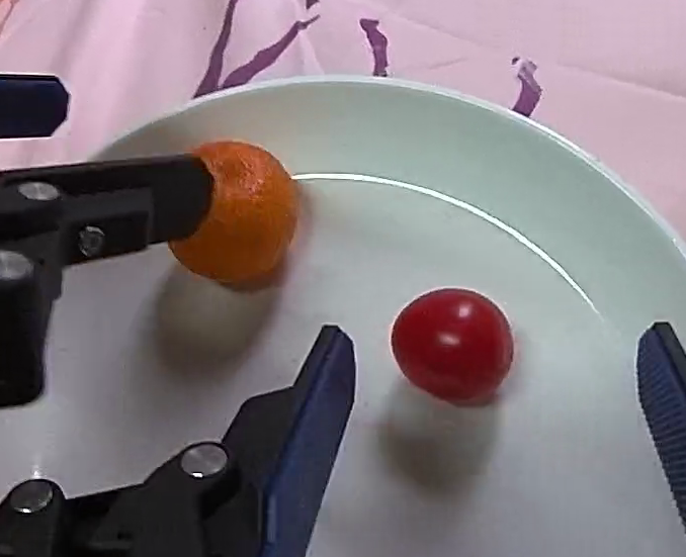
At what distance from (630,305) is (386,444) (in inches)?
3.11

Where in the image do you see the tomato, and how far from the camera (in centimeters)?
[453,343], 15.5 centimeters

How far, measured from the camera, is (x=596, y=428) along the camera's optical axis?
156mm

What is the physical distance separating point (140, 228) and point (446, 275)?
10.2 centimetres

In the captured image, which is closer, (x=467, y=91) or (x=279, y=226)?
(x=279, y=226)

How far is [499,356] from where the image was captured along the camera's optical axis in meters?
0.155

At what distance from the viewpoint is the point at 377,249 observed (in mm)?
199

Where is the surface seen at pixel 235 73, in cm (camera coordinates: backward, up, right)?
(-26.4, 8.8, -5.1)

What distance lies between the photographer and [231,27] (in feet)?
0.911

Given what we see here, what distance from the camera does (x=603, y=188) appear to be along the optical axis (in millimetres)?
164

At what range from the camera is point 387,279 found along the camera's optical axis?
0.195m

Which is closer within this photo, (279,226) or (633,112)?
(279,226)

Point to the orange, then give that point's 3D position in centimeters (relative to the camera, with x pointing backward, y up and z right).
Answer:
(241, 224), at (-18.1, 1.5, -3.0)

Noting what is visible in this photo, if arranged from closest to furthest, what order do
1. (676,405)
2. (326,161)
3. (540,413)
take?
(676,405) → (540,413) → (326,161)

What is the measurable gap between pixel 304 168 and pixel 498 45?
10.3 cm

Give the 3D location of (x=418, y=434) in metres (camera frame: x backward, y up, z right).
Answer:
(-0.172, -0.044, 0.020)

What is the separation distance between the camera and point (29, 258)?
0.081 m

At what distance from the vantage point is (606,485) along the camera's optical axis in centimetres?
14.9

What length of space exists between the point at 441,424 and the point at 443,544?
35 mm
